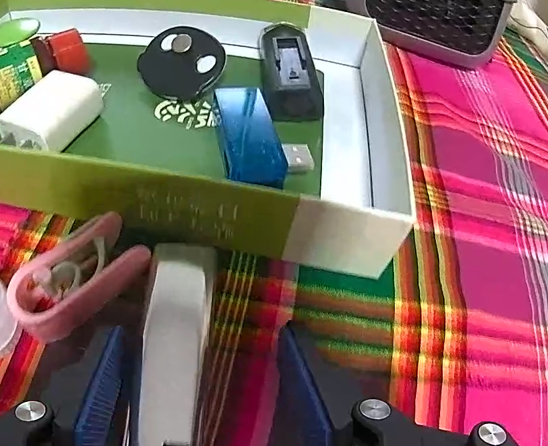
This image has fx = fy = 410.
Query: What is the distance between the camera and the spot at (172, 175), in centimeters?
Result: Depth: 11.6 cm.
Query: So how far away from us is the white block at (175, 348) in this picture, in centimeters?
Result: The camera is 11.1 cm from the white block at (175, 348).
Query: How far back from the lens is the spot at (70, 296), in centimeters?
Result: About 10.8 cm from the camera.
Query: For this image, determine the depth of the spot at (394, 339). Answer in centimeters.
Result: 13.3 cm or so.
Query: Check which of the spot at (223, 4) and the green box at (95, 181) is farther from the camera.
Result: I'd go with the spot at (223, 4).
Query: Looking at this photo, what's the depth of the spot at (243, 233), in centimeters?
Result: Roughly 13.5 cm.
